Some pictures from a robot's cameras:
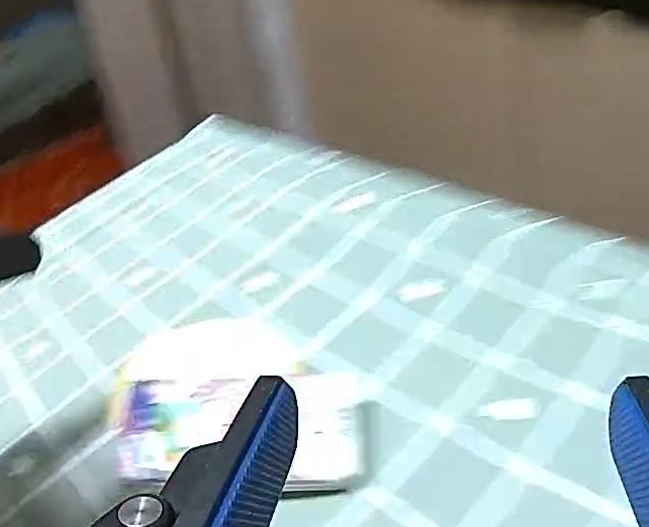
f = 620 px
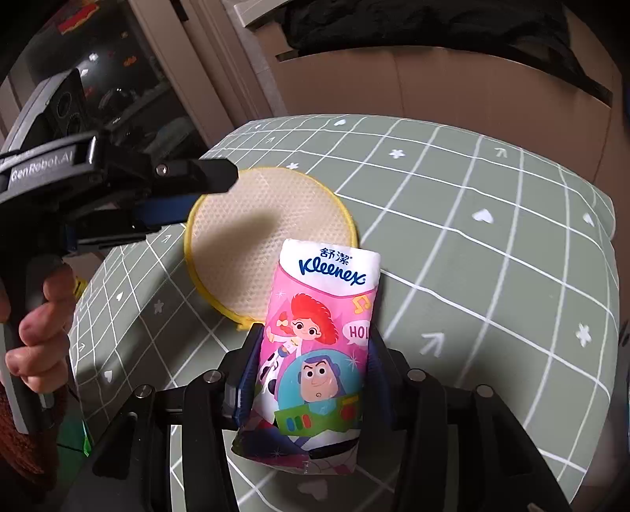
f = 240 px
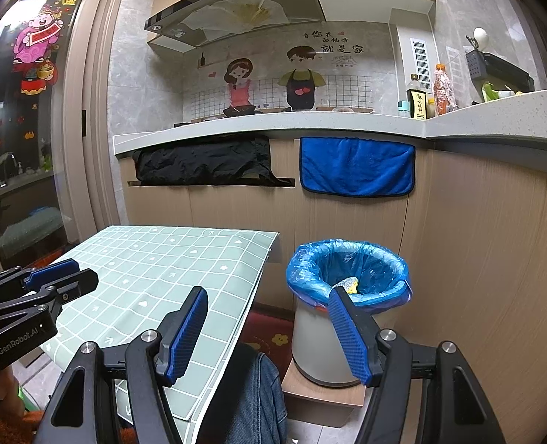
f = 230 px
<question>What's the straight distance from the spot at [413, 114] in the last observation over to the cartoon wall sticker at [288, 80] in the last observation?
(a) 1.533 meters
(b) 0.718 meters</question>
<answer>b</answer>
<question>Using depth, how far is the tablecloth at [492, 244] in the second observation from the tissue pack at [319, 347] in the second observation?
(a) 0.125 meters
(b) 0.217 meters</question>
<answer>a</answer>
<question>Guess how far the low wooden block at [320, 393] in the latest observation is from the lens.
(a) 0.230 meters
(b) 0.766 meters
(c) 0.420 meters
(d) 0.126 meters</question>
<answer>c</answer>
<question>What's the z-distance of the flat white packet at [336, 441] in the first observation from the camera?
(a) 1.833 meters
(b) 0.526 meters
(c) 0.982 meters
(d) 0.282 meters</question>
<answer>d</answer>
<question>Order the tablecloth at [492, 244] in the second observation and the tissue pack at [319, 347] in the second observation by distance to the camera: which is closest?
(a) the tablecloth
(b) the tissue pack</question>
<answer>b</answer>
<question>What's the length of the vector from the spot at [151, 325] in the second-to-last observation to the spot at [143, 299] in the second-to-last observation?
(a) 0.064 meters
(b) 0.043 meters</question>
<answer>b</answer>
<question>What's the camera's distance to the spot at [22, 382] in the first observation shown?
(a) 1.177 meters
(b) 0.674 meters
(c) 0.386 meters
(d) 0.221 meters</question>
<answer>c</answer>
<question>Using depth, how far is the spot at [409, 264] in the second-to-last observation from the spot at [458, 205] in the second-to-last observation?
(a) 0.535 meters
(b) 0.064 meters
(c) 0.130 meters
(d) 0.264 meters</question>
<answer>b</answer>
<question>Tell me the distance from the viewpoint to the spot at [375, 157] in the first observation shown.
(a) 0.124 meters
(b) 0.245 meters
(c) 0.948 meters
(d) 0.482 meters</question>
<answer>c</answer>
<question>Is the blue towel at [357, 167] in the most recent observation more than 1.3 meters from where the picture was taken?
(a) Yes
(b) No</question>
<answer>b</answer>
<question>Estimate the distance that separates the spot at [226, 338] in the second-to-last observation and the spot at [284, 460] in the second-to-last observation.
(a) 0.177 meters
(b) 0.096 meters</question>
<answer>b</answer>
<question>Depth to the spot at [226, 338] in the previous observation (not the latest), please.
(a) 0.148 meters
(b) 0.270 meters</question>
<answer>a</answer>
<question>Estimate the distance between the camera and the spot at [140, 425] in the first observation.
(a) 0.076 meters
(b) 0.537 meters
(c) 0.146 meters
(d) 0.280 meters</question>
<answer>d</answer>
